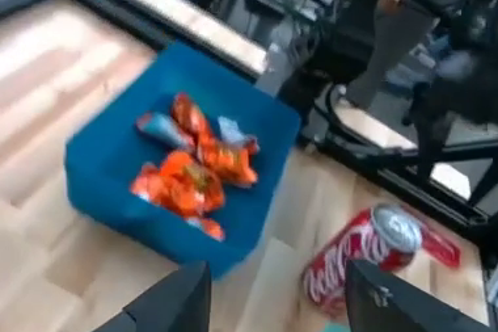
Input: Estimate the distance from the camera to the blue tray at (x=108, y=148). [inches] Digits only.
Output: 18
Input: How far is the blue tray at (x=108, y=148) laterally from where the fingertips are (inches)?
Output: left by 6
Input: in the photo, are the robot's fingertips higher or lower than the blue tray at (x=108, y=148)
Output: lower
